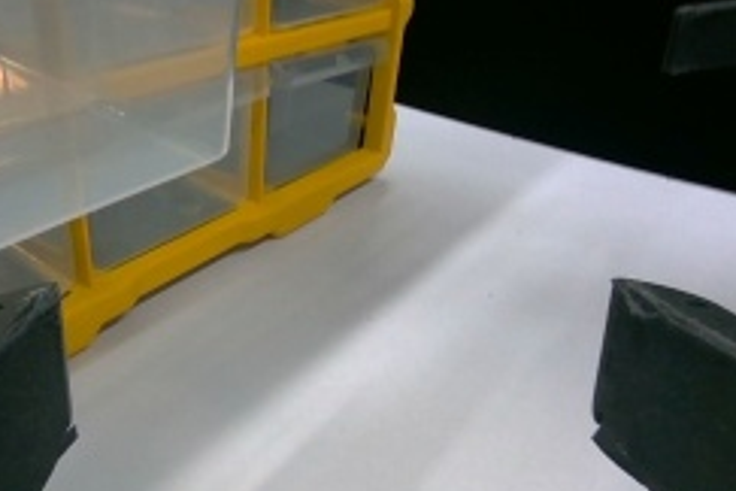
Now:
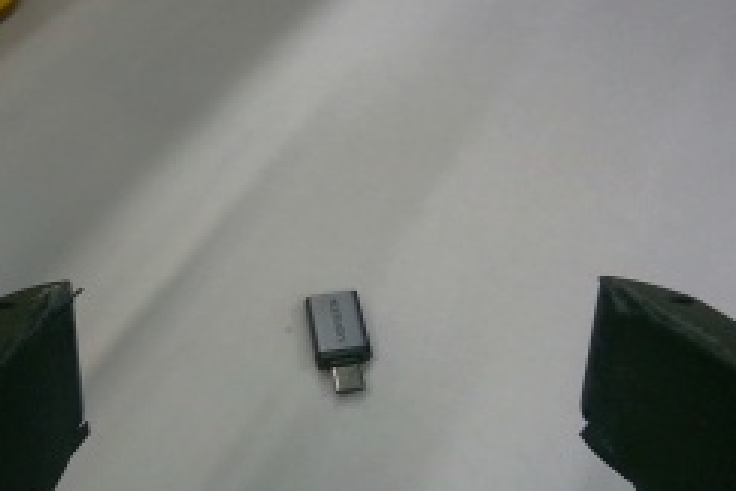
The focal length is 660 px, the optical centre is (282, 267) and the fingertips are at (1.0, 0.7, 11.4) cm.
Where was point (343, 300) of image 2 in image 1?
out of view
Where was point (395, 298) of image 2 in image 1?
out of view
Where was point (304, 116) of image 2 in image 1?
[330, 413]
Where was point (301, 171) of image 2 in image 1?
[326, 451]
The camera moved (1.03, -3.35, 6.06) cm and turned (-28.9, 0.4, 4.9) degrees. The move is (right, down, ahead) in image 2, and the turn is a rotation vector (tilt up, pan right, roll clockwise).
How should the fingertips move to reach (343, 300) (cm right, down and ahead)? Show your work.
Match in image 1: out of view, so can't triangulate
Depth by eye ≈ 17.3 cm
Right of the camera = (x - centre x) · depth / focal length = (343 - 282) · 17.3 / 660 = 1.6 cm
Down from the camera = (y - centre y) · depth / focal length = (300 - 267) · 17.3 / 660 = 0.9 cm
Offset = (right, down, depth) - fingertips = (1.6, 0.9, 17.3) - (1.0, 0.7, 11.4) = (0.6, 0.2, 5.9) cm
If I closed now, would that point be between the fingertips? no
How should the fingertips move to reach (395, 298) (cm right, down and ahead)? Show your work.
Match in image 1: out of view, so can't triangulate
Depth by eye ≈ 18.2 cm
Right of the camera = (x - centre x) · depth / focal length = (395 - 282) · 18.2 / 660 = 3.1 cm
Down from the camera = (y - centre y) · depth / focal length = (298 - 267) · 18.2 / 660 = 0.9 cm
Offset = (right, down, depth) - fingertips = (3.1, 0.9, 18.2) - (1.0, 0.7, 11.4) = (2.1, 0.2, 6.8) cm
If I closed now, would that point be between the fingertips? no
